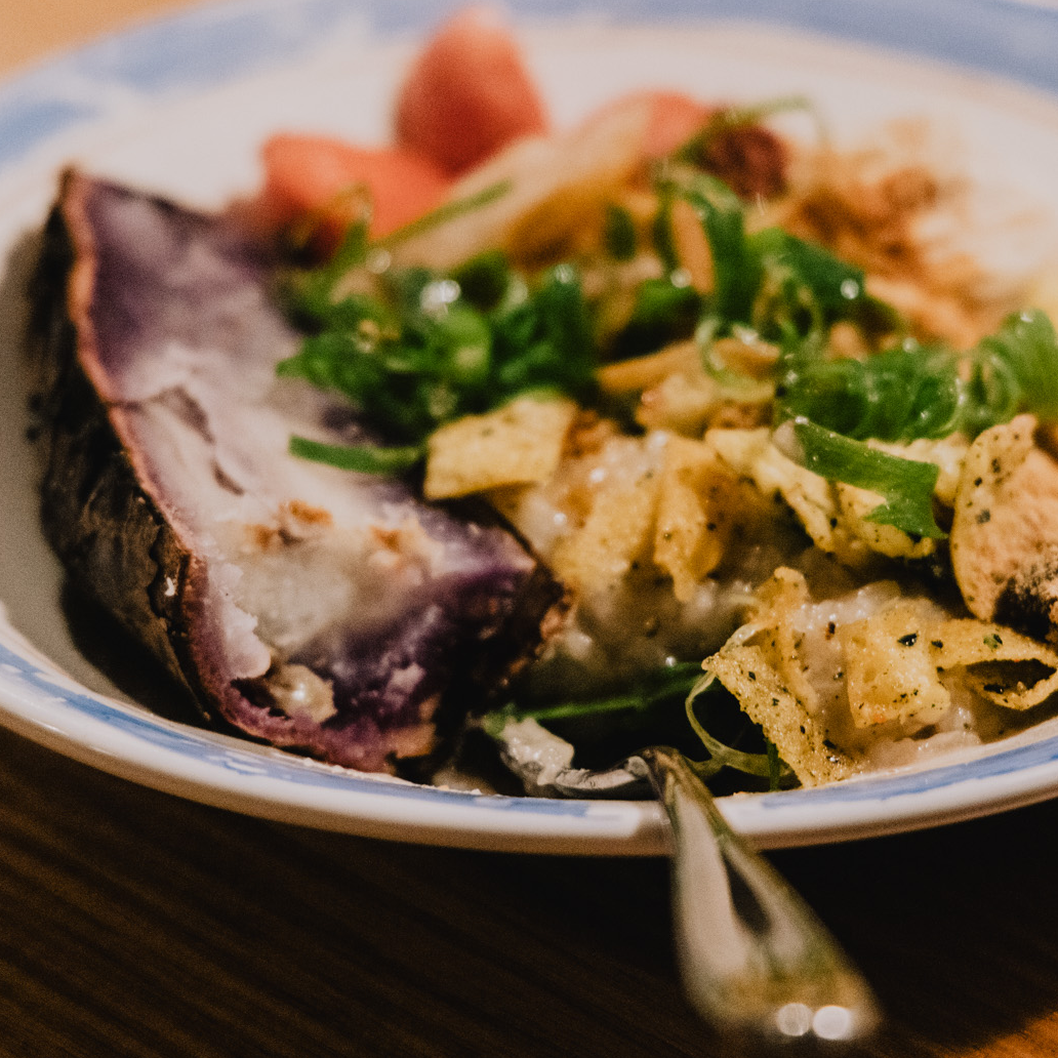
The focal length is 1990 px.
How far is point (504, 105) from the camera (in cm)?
37.3
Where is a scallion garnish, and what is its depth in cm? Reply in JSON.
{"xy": [355, 456], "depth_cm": 29.7}
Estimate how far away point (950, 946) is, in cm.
25.0
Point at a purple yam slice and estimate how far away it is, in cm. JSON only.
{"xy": [244, 510], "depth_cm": 28.0}
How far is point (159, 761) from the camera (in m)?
0.23
